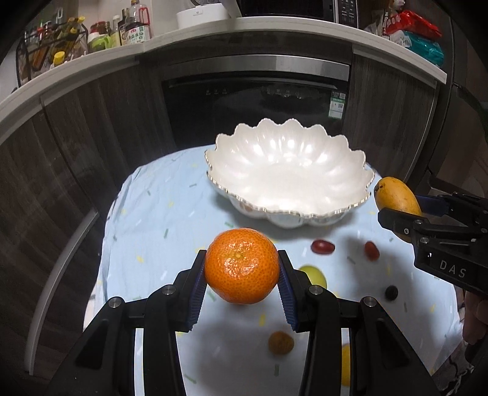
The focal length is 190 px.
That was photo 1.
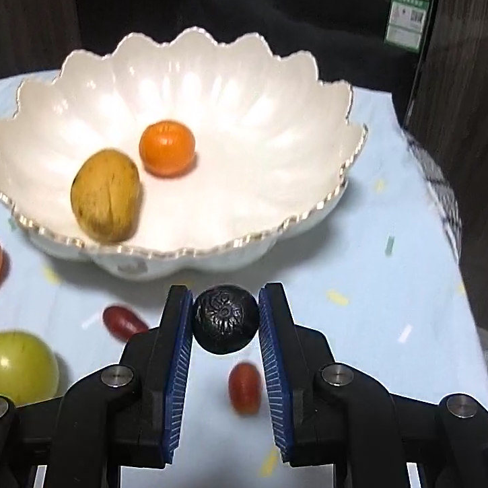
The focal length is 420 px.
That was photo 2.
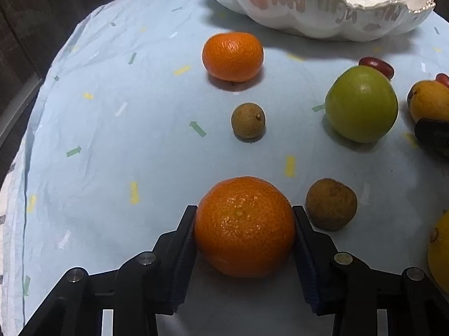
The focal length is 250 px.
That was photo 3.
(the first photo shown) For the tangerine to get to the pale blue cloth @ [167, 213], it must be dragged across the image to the left.
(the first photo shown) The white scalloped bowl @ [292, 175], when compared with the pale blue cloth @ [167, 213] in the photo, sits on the right.
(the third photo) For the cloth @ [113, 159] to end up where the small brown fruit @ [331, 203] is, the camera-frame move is 13.3 cm right, 1.9 cm down and 4.2 cm back.
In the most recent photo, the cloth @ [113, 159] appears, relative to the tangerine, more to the left.
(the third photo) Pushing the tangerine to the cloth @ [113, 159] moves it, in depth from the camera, farther
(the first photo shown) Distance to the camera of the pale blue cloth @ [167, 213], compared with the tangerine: farther.
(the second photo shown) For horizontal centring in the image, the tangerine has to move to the right.
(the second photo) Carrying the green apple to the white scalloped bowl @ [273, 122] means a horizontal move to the right in the frame.
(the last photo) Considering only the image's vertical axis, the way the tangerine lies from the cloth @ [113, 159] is down.
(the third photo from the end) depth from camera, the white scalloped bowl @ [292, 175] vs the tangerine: farther
